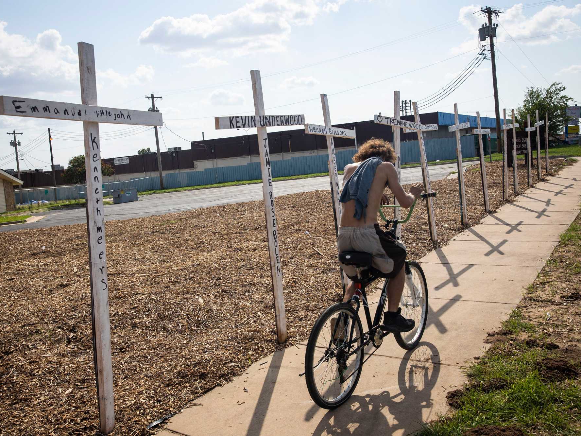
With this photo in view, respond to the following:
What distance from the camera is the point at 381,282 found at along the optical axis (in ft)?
22.3

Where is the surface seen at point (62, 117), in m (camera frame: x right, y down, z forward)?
(-1.43, -0.63, 3.05)

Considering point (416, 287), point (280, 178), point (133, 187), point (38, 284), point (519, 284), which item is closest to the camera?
point (416, 287)

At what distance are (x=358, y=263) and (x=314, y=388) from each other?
95 centimetres

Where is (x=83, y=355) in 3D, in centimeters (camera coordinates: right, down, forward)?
(-196, 130, 461)

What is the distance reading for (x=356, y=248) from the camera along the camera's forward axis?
380cm

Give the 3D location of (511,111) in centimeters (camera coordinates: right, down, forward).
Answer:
(704, -338, 1583)

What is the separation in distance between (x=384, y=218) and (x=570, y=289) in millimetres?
2607

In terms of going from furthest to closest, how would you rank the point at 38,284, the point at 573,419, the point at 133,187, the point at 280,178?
the point at 133,187 → the point at 280,178 → the point at 38,284 → the point at 573,419

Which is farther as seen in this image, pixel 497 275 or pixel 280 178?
pixel 280 178

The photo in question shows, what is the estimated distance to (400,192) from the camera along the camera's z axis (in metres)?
3.91

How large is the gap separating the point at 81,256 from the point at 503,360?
26.2ft

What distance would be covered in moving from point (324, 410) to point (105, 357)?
1578 millimetres

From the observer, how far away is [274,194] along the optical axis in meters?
22.3

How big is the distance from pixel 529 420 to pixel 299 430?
4.70 ft

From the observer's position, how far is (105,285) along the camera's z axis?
11.0ft

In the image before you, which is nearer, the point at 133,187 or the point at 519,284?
the point at 519,284

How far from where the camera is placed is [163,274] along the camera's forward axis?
23.8 feet

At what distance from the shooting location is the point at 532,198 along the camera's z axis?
14.1 metres

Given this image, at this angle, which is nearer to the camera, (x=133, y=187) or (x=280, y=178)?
(x=280, y=178)

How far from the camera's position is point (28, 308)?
19.4 feet

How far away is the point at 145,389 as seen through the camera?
3.86 m

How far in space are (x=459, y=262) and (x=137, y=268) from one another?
502 cm
